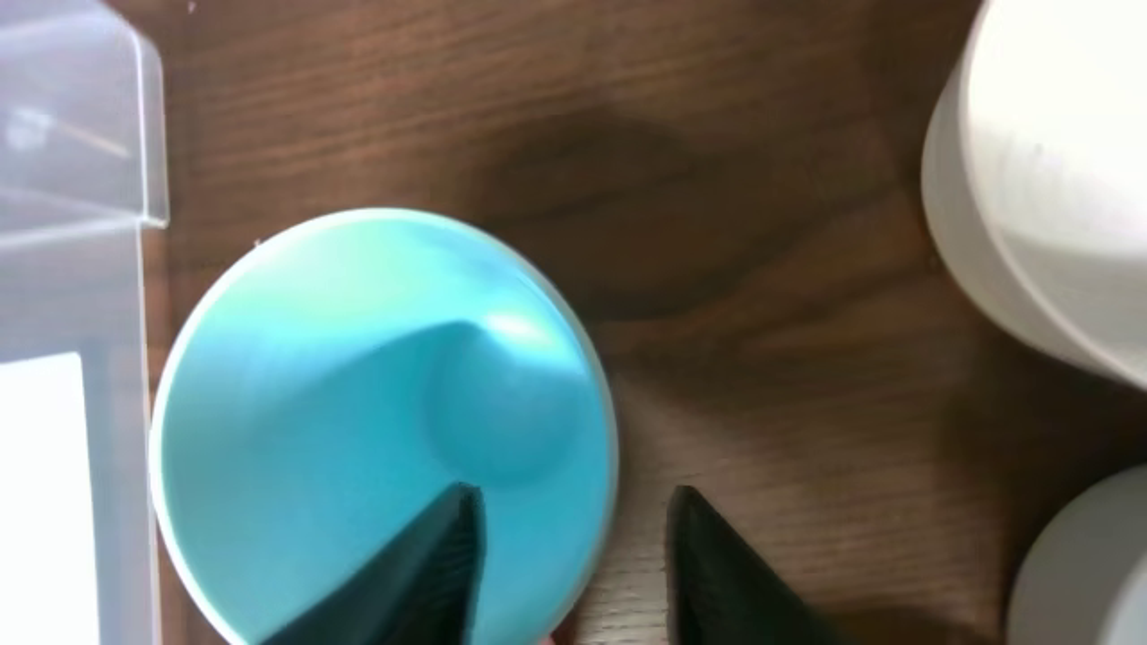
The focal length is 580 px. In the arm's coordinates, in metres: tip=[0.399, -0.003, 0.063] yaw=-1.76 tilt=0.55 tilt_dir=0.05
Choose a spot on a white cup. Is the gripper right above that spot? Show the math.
White cup: pixel (1033, 180)
Where the gripper would land: (566, 533)
Offset right in the image ≈ 0.114 m
Offset up in the image ≈ 0.078 m
Image right, in the arm's axes = (cos(yaw), sin(yaw)) = (cos(-1.76), sin(-1.76)) = (-0.188, -0.982)
Image up, in the arm's axes = (-sin(yaw), cos(yaw)) = (0.982, -0.188)
Move = offset right × image right + offset up × image up = 0.114 × (-0.188, -0.982) + 0.078 × (0.982, -0.188) = (0.055, -0.127) m
Target = tip + move = (0.399, -0.003) + (0.055, -0.127) = (0.454, -0.130) m
Length of the move = √(0.055² + (-0.127)²) = 0.138 m
Lined up (within 0.02 m)? 0.138 ≥ 0.02, so no
